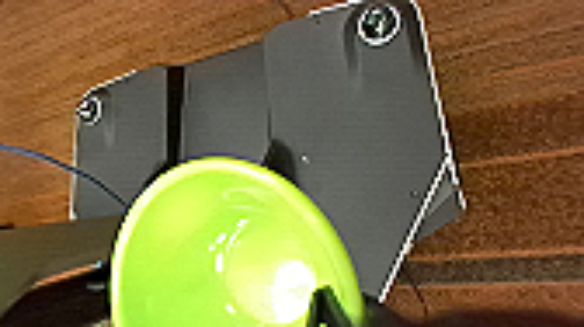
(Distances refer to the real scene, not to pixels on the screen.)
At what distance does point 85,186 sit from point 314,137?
45.4 cm

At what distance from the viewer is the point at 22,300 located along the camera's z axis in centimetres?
25.6

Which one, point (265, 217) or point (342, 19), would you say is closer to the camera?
point (265, 217)

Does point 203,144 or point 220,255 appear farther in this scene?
point 203,144

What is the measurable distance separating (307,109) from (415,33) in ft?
0.562

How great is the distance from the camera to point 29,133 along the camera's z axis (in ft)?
3.122

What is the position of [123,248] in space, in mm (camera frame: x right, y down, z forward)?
(-73, 37, 137)

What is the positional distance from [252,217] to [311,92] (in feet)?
1.083

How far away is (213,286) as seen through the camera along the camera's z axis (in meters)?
0.155

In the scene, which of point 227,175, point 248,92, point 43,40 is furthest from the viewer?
point 43,40

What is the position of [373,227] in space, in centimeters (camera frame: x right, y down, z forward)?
(10.1, 7.9, 38.7)

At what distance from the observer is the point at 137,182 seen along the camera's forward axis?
0.548m

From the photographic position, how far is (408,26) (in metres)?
0.411

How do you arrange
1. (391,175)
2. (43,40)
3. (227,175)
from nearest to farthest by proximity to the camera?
(227,175), (391,175), (43,40)

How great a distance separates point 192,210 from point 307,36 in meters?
0.391

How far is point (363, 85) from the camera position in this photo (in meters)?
0.425

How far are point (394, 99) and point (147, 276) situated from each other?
1.175 ft

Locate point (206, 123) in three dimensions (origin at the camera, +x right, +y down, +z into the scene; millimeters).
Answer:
(-150, -71, 558)

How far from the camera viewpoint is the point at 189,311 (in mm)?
148

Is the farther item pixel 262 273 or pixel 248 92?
pixel 248 92

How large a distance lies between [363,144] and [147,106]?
0.394 m

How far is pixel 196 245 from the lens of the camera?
0.153 m

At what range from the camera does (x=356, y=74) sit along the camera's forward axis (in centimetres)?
43.0
